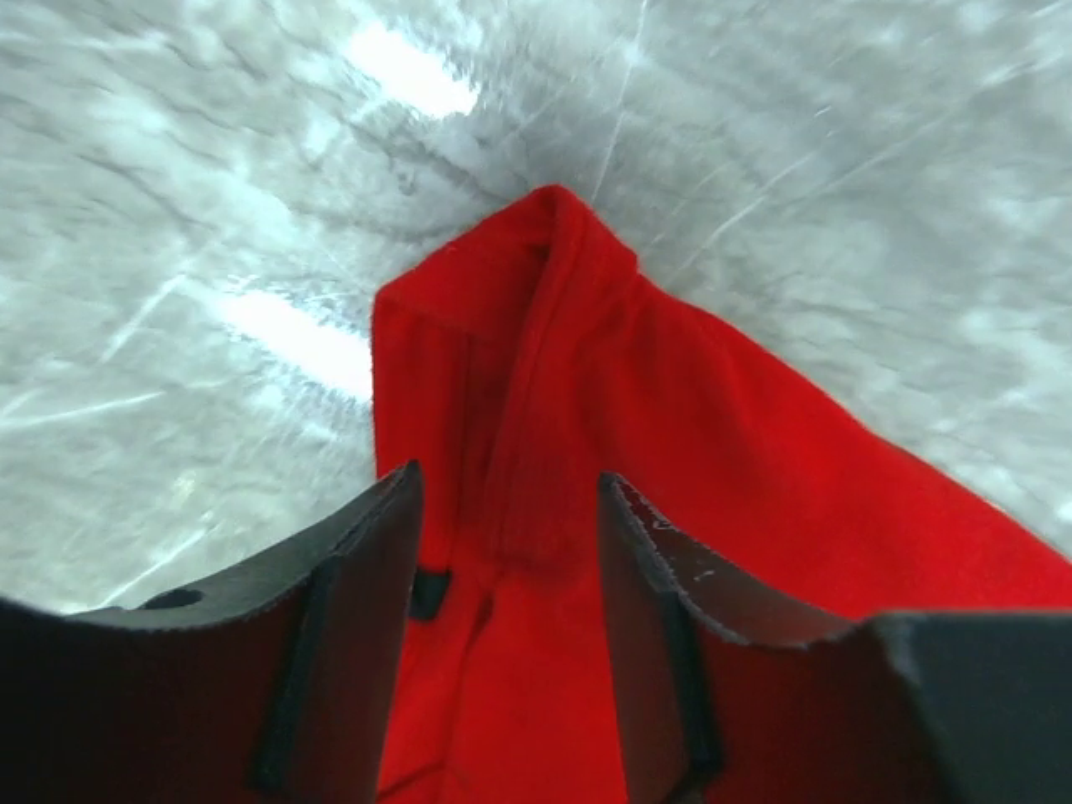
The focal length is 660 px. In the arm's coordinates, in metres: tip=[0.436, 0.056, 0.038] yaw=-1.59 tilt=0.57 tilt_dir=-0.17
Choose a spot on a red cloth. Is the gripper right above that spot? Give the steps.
Red cloth: at (538, 367)
Spot straight below the gripper: (503, 451)
Error right in the image ≈ 0.008 m
Error up in the image ≈ 0.022 m
Image right, in the arm's axes = (cos(yaw), sin(yaw)) = (cos(-1.59), sin(-1.59)) = (-0.019, -1.000)
Image up, in the arm's axes = (-sin(yaw), cos(yaw)) = (1.000, -0.019)
Move = error right × image right + error up × image up = 0.008 × (-0.019, -1.000) + 0.022 × (1.000, -0.019) = (0.022, -0.008) m
Target = tip + move = (0.436, 0.056) + (0.022, -0.008) = (0.458, 0.048) m
Length of the move = √(0.022² + (-0.008)²) = 0.023 m
Lined up (within 0.02 m)? 0.023 ≥ 0.02, so no
